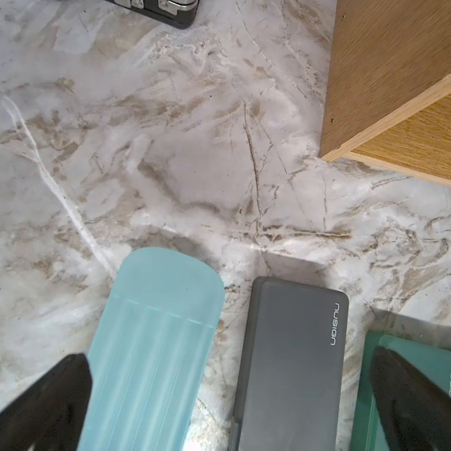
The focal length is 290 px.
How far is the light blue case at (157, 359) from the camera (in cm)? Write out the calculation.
Actual size ≈ 7.4 cm
Edges: (92, 341), (202, 372)
Size in the image = √((202 − 92)² + (372 − 341)²) = 114 px
Depth = focal length × actual size ÷ size in the image = 290 × 7.4 ÷ 114 = 18.8 cm
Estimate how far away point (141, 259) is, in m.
0.20
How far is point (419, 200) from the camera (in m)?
0.27
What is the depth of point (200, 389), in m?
0.21
